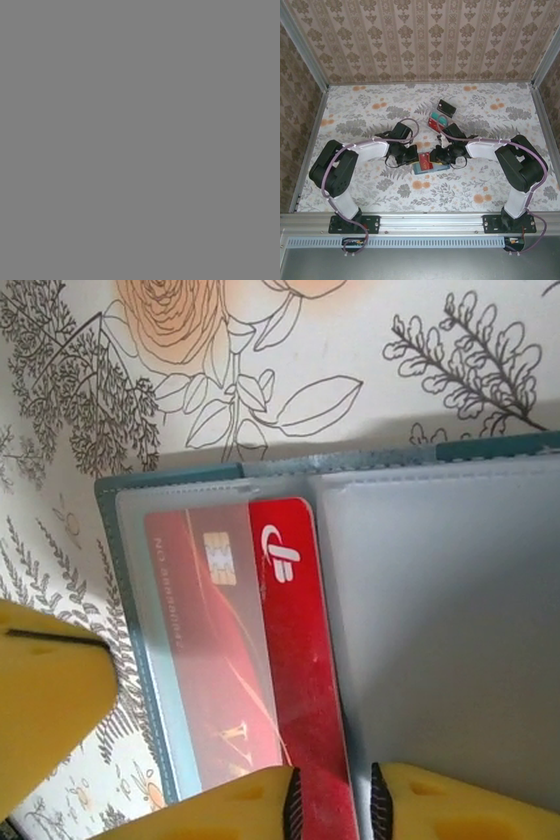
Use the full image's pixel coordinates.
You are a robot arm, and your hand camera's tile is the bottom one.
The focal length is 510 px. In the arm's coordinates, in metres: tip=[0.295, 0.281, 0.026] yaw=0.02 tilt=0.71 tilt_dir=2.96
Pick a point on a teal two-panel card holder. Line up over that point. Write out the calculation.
Teal two-panel card holder: pixel (524, 620)
Where the gripper would land: (352, 775)
Error right in the image ≈ 0.028 m
Error up in the image ≈ 0.036 m
Image right, in the arm's axes = (cos(yaw), sin(yaw)) = (cos(0.02), sin(0.02)) = (1.000, 0.020)
Image up, in the arm's axes = (-sin(yaw), cos(yaw)) = (-0.020, 1.000)
Move = error right × image right + error up × image up = 0.028 × (1.000, 0.020) + 0.036 × (-0.020, 1.000) = (0.027, 0.037) m
Goal = tip + move = (0.295, 0.281) + (0.027, 0.037) = (0.322, 0.318) m
Length of the move = √(0.027² + 0.037²) = 0.046 m
Lined up before the move (within 0.02 m)? 0.046 ≥ 0.02, so no
